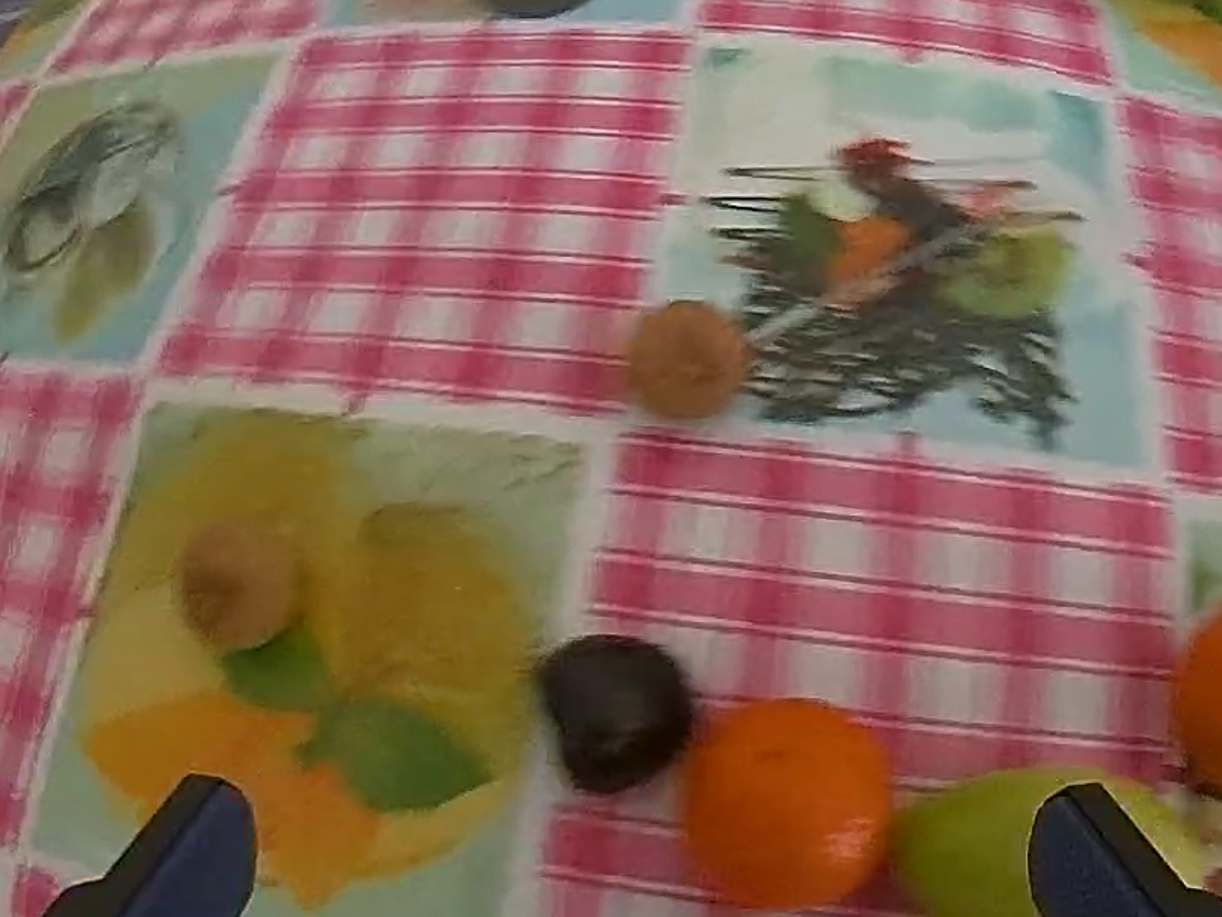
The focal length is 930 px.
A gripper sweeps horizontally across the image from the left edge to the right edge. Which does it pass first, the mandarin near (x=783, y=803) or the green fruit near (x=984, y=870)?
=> The mandarin.
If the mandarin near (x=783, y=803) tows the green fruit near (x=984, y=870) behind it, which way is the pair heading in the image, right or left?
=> Left.
